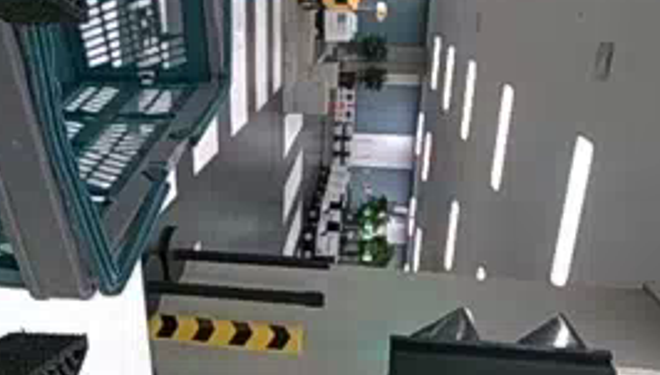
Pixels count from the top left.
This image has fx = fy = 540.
Give the depth of the spot at x=408, y=319 relative to the camera. Measure in feet. Return JSON.
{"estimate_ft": 9.2}
depth from camera for the spot at x=259, y=90
Measure in feet. Return JSON.
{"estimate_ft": 16.6}
How far is the spot at x=393, y=170 from the spot at x=457, y=172? Measure in feet. Return JSON.
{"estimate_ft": 12.5}
Check whether the distance from the camera to the spot at x=236, y=232 exceeds 9 feet. Return JSON.
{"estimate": true}
Can you see whether the spot at x=499, y=125 or the spot at x=393, y=170 is farther from the camera? Return JSON.
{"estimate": "spot at x=393, y=170"}
please estimate depth for the spot at x=204, y=214
Measure in feet. Return JSON.
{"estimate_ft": 11.8}
Let me know the depth of the spot at x=457, y=172. Measure in feet. Return JSON.
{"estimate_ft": 29.4}
In three-dimensional space, how far apart are the spot at x=259, y=90 and the spot at x=408, y=319? Measure in feet. Return JSON.
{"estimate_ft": 9.7}
